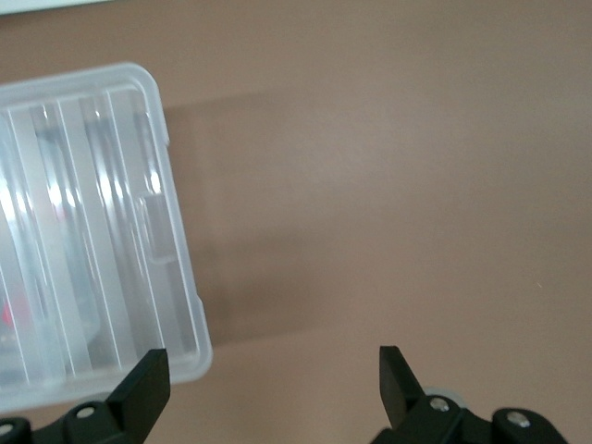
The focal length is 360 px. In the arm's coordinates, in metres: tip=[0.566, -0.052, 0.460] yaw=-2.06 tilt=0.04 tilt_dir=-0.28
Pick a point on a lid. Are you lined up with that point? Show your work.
Lid: at (97, 286)
Going straight down, the gripper lands at: (291, 236)
Gap right in the picture ~ -0.262 m
Gap up in the picture ~ -0.048 m
Picture right, in the arm's axes = (cos(yaw), sin(yaw)) = (cos(-2.06), sin(-2.06)) = (-0.470, -0.883)
Picture up, in the arm's axes = (-sin(yaw), cos(yaw)) = (0.883, -0.470)
Move = gap right * picture right + gap up * picture up = -0.262 * (-0.470, -0.883) + (-0.048) * (0.883, -0.470) = (0.081, 0.254) m
Target = tip + move = (0.566, -0.052) + (0.081, 0.254) = (0.647, 0.202) m
Distance to move = sqrt(0.081**2 + 0.254**2) = 0.267 m
Lined up (within 0.02 m)? 0.267 >= 0.02, so no
